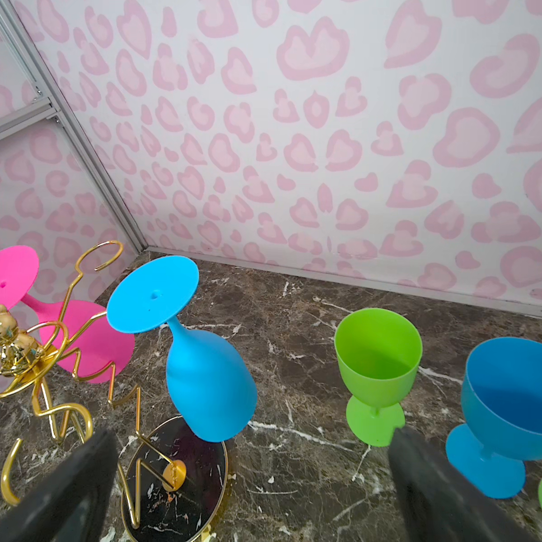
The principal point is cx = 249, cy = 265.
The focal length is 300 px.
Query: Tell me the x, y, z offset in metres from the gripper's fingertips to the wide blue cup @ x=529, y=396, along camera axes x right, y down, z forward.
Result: [0.265, 0.059, 0.193]
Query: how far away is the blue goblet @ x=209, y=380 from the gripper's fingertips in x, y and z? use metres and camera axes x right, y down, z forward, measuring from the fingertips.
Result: [-0.036, 0.040, 0.177]
